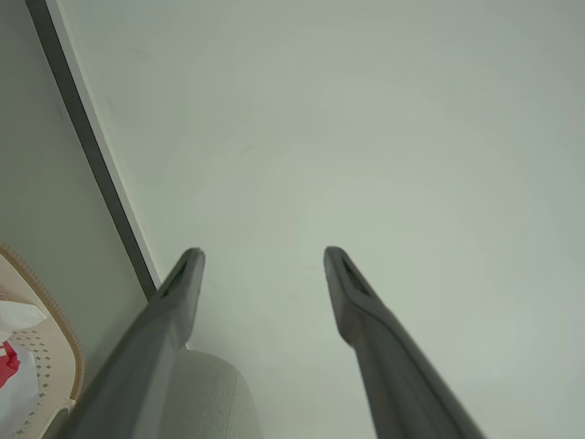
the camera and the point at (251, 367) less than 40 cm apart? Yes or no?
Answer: no
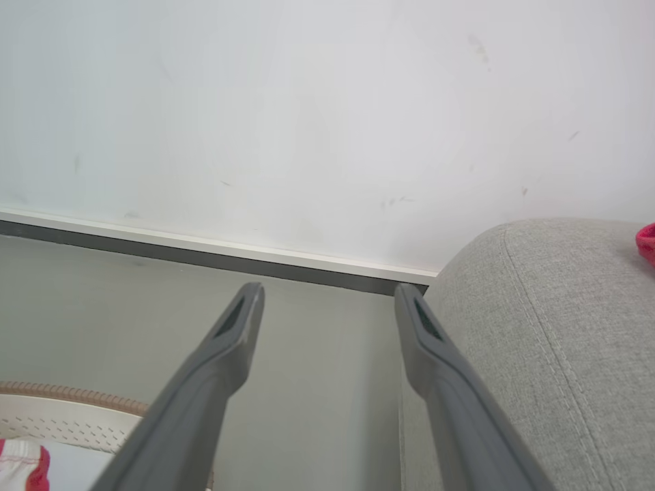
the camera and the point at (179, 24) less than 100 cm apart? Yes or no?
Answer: yes
